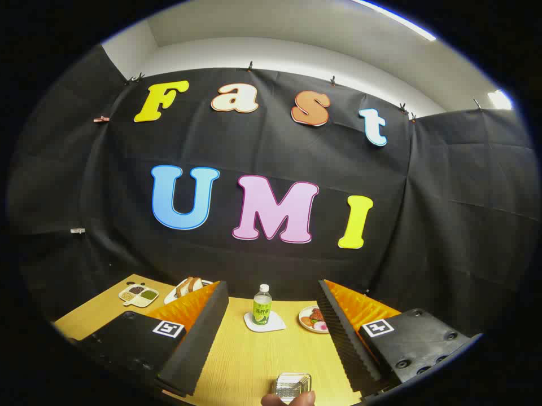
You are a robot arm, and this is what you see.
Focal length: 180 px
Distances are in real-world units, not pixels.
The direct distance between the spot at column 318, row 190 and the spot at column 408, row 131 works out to 87.7 cm.
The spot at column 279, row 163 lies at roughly 80.4 cm from the camera.
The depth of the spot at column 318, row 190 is 83.0 cm.
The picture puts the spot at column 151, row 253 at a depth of 76.0 cm.
